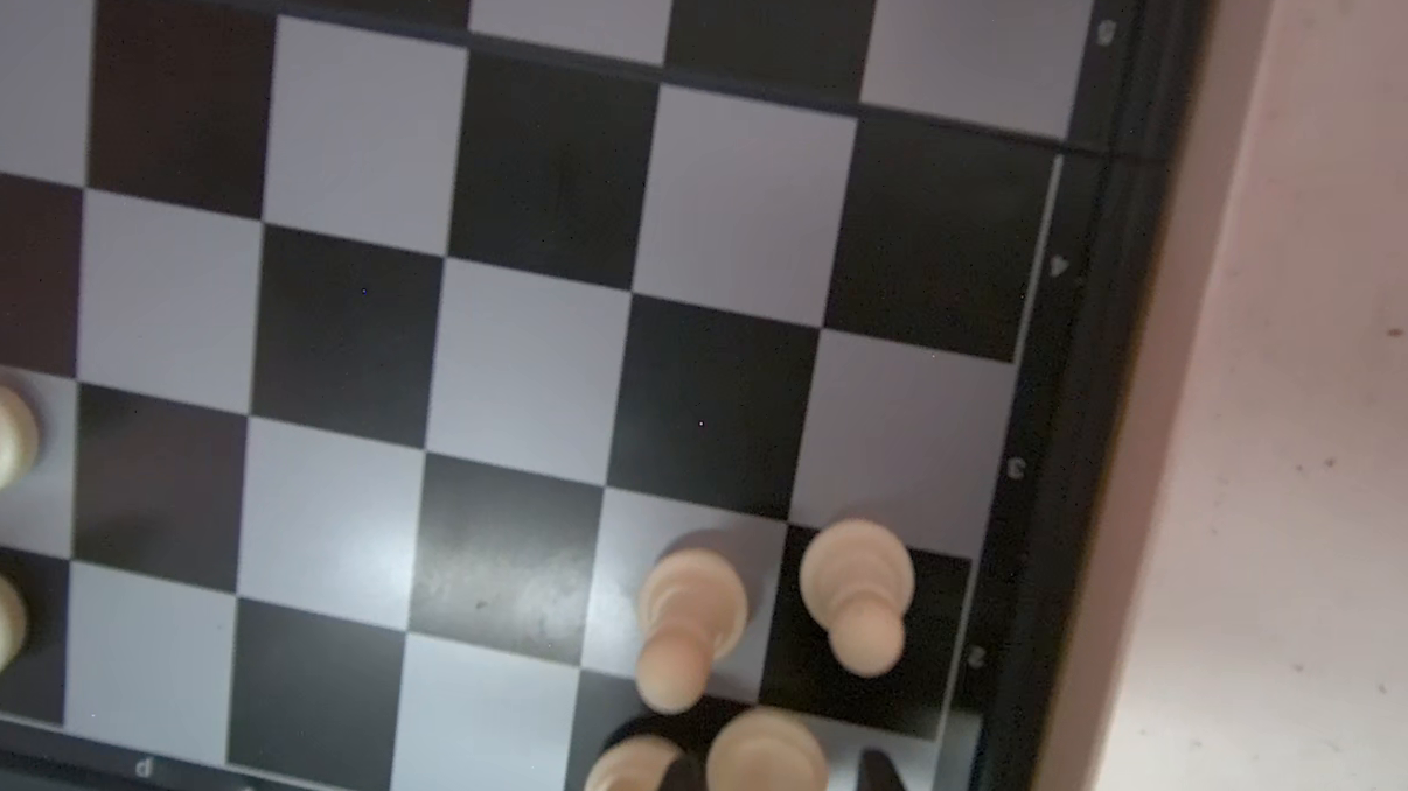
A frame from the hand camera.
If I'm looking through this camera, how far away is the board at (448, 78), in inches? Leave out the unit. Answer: 4.4
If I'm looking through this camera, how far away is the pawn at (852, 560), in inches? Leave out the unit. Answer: 4.2
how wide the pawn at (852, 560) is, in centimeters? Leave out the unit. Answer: 1.5
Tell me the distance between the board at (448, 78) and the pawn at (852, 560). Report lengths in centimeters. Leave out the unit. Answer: 8.4
